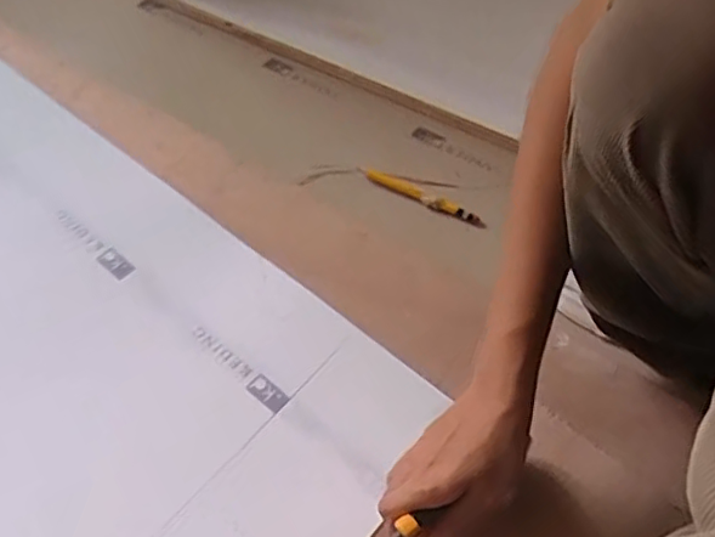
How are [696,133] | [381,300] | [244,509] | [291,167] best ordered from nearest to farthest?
[696,133] < [244,509] < [381,300] < [291,167]

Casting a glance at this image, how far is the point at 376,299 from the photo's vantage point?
0.677 metres

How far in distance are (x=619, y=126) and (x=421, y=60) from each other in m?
0.738

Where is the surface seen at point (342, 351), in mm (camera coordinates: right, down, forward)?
(-13, 76, 628)

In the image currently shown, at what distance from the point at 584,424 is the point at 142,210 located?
0.478 metres

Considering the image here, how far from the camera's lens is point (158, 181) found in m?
0.742

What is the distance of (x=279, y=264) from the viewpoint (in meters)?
0.698

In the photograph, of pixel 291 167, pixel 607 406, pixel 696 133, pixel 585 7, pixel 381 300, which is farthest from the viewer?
pixel 291 167

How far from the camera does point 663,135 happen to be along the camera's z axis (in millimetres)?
281

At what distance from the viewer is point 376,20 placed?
3.051ft

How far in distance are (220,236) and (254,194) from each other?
7.1 cm

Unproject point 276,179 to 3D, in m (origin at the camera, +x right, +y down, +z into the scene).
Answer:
(-0.090, -0.099, 0.763)

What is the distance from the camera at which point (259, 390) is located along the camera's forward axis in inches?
24.04

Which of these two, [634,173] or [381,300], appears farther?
[381,300]

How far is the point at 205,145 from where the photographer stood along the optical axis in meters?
0.842

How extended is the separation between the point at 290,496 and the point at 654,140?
41.2 cm

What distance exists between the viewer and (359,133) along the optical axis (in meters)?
0.793

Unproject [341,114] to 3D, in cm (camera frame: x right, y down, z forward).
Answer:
(-1.9, -18.1, 81.0)

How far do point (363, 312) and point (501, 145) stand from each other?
0.272m

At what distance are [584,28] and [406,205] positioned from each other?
0.334 metres

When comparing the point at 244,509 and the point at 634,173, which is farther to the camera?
the point at 244,509

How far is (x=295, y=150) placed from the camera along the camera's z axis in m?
0.784
